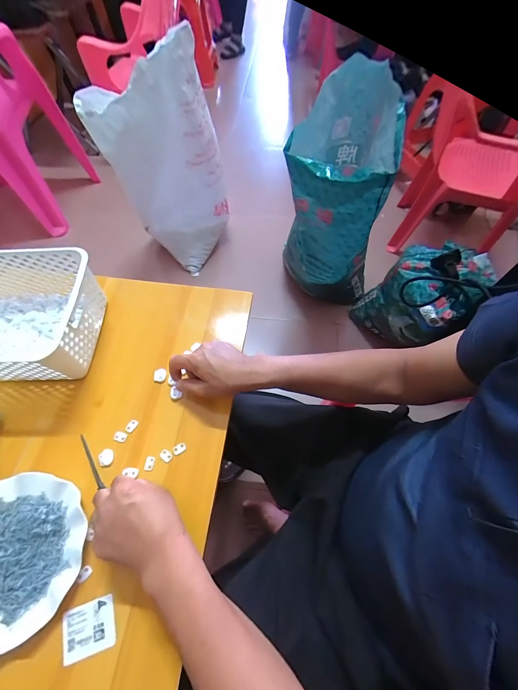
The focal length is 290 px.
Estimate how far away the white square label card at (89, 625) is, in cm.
35.0
